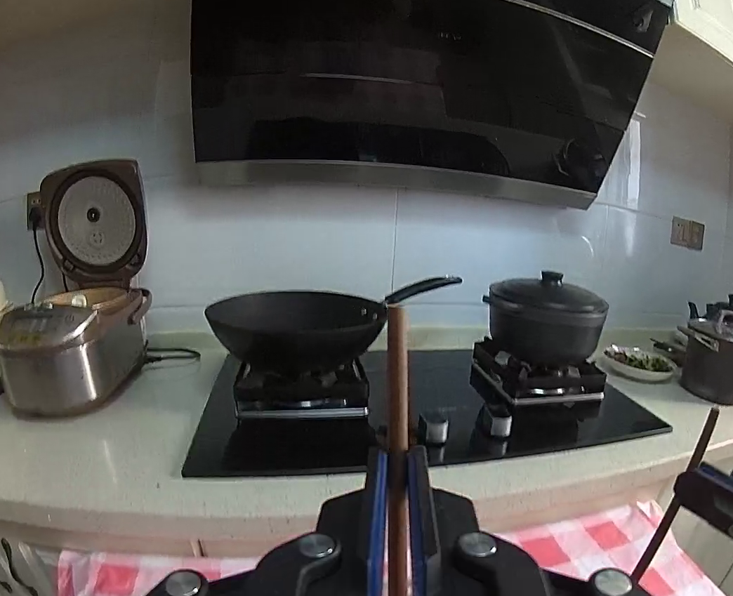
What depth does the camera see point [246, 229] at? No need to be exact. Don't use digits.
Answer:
Ninety-five centimetres
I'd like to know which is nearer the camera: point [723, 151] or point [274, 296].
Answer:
Point [274, 296]
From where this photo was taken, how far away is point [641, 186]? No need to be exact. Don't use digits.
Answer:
One hundred seven centimetres
